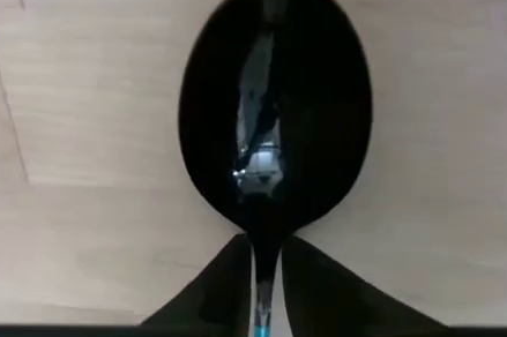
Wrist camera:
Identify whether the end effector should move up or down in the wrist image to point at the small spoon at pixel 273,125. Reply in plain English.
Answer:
Nudge it up.
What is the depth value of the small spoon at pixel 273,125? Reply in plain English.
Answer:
The camera is 8.5 centimeters from the small spoon at pixel 273,125.
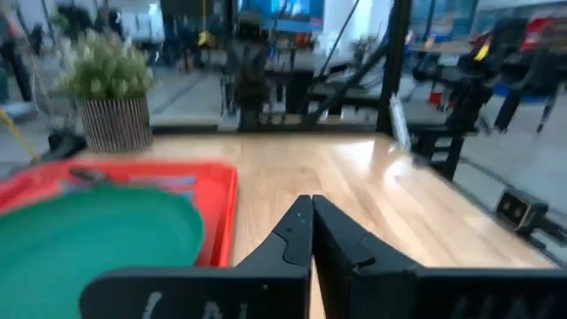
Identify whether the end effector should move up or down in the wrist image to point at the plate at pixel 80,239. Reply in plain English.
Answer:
Nudge it down.
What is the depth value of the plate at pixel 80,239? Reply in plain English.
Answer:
The camera is 33.7 centimeters from the plate at pixel 80,239.
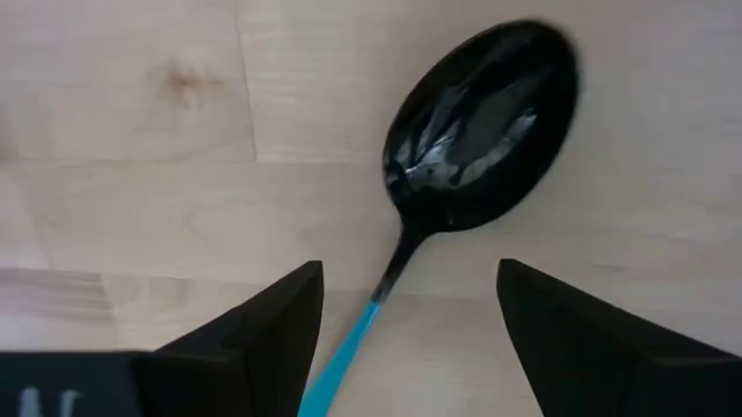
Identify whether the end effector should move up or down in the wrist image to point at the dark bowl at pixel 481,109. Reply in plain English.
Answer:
Nudge it up.
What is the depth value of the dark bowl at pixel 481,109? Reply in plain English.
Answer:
The camera is 9.9 centimeters from the dark bowl at pixel 481,109.
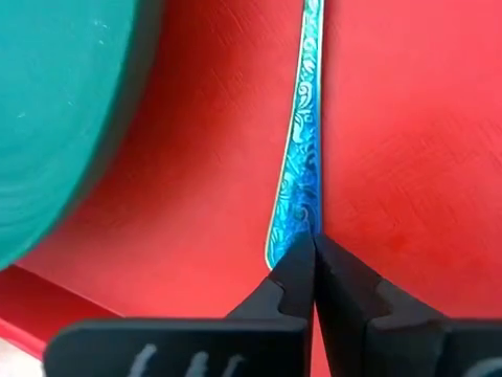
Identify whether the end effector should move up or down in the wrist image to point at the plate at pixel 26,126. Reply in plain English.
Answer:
Nudge it up.
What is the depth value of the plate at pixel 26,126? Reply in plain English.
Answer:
The camera is 15.0 centimeters from the plate at pixel 26,126.
